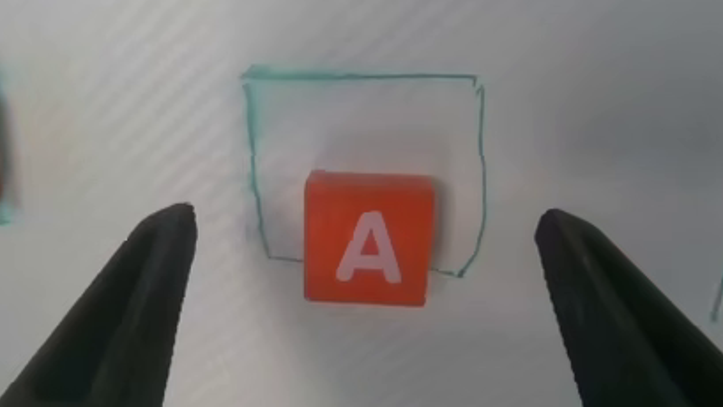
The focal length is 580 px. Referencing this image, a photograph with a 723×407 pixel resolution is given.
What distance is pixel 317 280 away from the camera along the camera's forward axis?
13.7 cm

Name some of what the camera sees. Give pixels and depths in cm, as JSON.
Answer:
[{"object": "block", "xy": [368, 239], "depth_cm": 13.4}]

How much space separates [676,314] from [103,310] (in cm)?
9.5

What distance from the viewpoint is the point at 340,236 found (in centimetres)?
13.4

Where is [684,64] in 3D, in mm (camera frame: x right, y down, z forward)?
(73, -31, 138)

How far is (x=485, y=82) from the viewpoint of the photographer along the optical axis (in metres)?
0.14

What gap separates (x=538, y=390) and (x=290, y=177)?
0.09 m

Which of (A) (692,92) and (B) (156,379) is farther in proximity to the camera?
(A) (692,92)

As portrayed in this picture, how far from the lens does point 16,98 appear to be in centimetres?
14.3

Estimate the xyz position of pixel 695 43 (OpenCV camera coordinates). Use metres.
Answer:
(0.074, -0.035, 0.137)

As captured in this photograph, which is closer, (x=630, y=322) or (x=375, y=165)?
(x=630, y=322)

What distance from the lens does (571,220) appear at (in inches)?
4.88

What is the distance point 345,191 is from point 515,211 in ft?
0.15

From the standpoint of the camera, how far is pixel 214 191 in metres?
0.15

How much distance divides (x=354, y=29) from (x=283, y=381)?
0.10 metres

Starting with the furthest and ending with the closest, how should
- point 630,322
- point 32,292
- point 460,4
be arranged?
point 32,292 > point 460,4 > point 630,322

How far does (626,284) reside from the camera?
0.10m

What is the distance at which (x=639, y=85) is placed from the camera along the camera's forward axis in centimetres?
13.9
